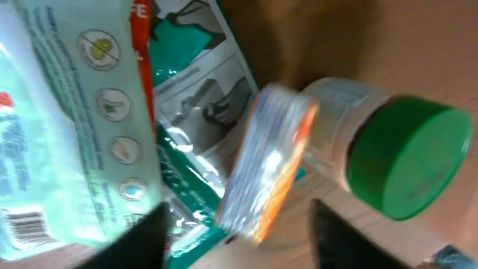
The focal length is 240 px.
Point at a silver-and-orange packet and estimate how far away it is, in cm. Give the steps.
Location: (266, 164)
Edges: (238, 155), (295, 173)
Apparent span = sqrt((295 - 238)^2 + (173 - 155)^2) = 60 px
Actual span ≈ 2.9 cm
Depth = focal length * actual span / apparent span = 240 * 2.9 / 60 = 11.6 cm
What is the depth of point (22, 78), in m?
0.08
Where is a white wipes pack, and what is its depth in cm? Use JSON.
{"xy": [68, 128], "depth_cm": 9.0}
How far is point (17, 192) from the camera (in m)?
0.10
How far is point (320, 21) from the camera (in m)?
0.16
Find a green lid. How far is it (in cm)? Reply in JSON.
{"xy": [403, 156], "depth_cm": 11.2}
